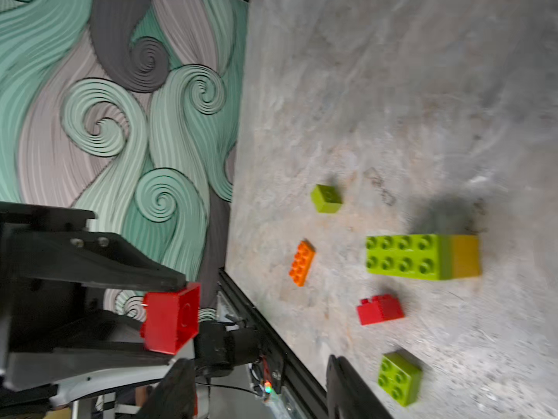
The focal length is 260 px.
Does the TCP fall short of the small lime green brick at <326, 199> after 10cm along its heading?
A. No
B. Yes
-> B. Yes
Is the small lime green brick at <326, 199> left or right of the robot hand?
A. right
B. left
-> A. right
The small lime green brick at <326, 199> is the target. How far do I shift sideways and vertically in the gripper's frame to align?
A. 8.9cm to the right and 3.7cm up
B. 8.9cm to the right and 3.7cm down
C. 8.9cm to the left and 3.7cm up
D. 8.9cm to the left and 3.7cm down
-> B. 8.9cm to the right and 3.7cm down
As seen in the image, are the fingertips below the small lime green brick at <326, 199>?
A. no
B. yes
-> B. yes
